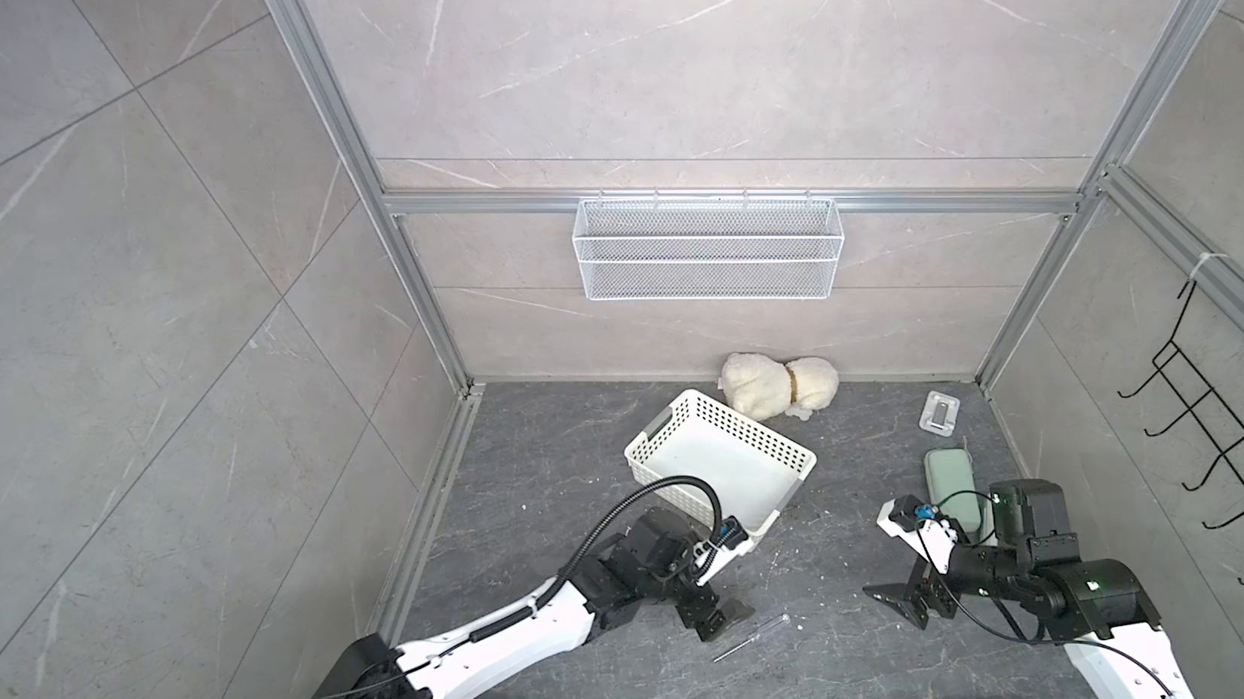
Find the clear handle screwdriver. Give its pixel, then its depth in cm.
(782, 620), 88.0 cm
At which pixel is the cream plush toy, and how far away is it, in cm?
(760, 387), 108.8 cm
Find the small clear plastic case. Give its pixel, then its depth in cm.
(941, 409), 116.0 cm
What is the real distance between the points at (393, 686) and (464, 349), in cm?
89.7
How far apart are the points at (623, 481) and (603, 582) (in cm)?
46.5
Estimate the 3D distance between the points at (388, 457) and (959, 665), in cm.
102.9
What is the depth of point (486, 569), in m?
0.95
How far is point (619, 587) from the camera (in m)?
0.60
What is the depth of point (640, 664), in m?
0.85
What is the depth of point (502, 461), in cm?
109.7
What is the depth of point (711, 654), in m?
0.85
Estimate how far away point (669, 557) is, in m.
0.65
